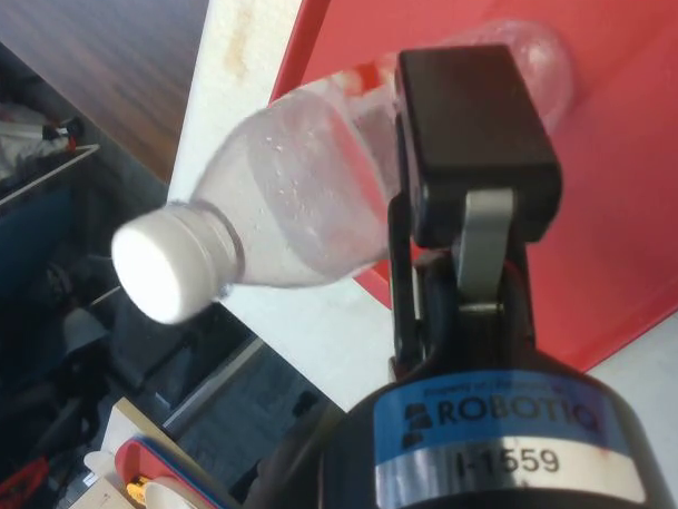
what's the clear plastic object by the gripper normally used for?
Holding drinks
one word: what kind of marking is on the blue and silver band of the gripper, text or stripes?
Text
Seen from the camera, which is farther off, the spot at column 76, row 140 or the spot at column 225, row 437?
The spot at column 225, row 437 is farther.
I need to know: is the red tray at column 644, row 158 nearer the camera than the spot at column 175, row 111 is?
yes
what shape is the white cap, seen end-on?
Round, like a short cylinder
